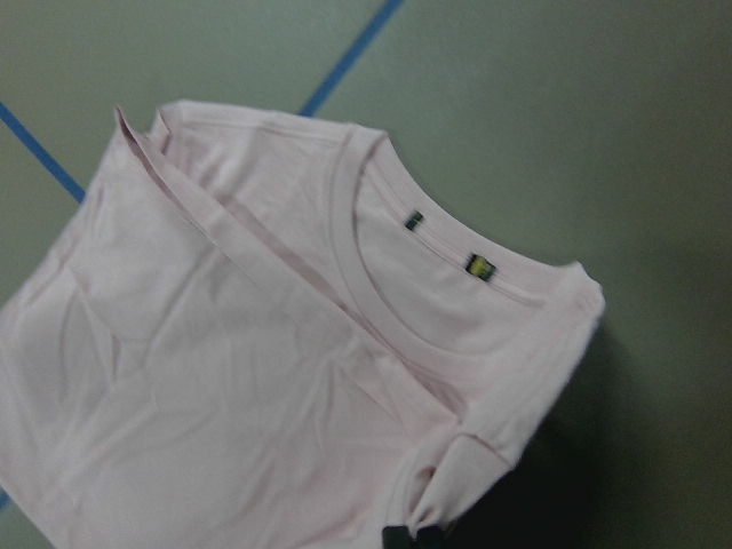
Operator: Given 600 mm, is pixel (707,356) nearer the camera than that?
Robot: yes
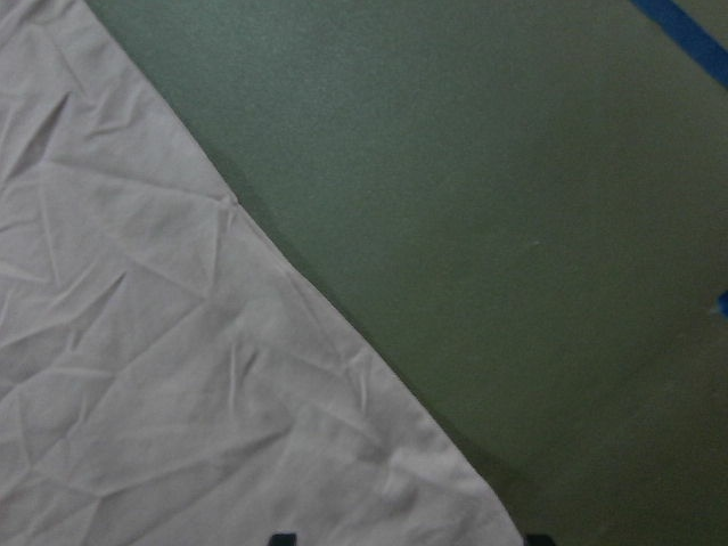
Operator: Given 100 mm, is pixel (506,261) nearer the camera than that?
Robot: no
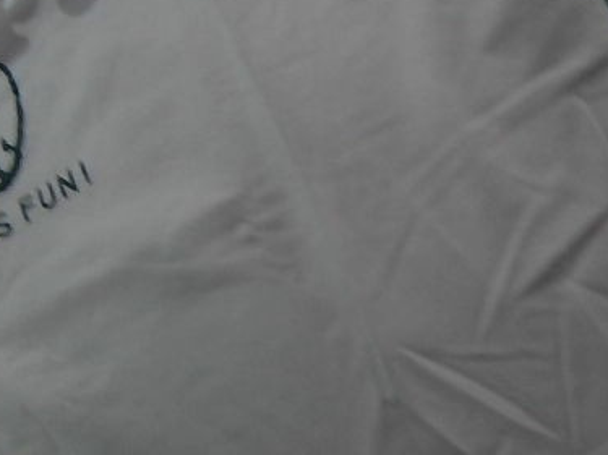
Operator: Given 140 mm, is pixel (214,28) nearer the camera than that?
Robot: no
